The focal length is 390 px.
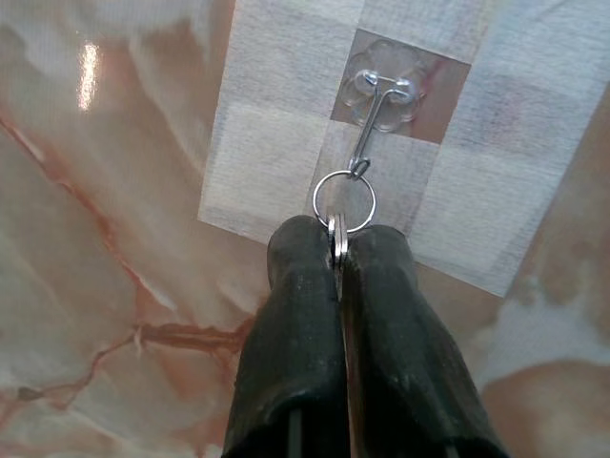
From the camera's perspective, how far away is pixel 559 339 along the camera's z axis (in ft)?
0.373

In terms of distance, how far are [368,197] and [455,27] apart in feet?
0.152

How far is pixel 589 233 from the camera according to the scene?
101mm

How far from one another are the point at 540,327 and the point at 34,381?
197 millimetres

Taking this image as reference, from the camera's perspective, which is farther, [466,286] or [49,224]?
[49,224]

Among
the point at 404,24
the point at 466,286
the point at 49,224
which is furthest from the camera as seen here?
the point at 49,224

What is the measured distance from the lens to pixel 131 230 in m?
0.127

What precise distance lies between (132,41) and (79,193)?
5.2 cm

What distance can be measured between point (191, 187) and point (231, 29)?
0.046m

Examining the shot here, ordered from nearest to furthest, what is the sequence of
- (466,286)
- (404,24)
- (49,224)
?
(404,24) < (466,286) < (49,224)

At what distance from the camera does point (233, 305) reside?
0.427 ft

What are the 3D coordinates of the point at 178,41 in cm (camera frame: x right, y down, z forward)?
(-3.4, -5.0, 10.3)

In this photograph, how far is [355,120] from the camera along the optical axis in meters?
0.101

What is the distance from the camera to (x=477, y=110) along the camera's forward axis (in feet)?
0.313

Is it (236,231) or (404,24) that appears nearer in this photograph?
(404,24)

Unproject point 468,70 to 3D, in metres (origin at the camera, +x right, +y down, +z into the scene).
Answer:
(0.039, -0.038, 0.093)

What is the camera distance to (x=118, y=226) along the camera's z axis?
128 millimetres

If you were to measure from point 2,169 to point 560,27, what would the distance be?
16.7cm

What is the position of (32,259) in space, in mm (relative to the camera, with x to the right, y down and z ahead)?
(-100, 11, 140)

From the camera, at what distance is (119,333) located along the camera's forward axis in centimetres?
14.5

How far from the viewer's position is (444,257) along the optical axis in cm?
11.0

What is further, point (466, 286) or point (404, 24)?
point (466, 286)

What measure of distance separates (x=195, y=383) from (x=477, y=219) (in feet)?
0.382
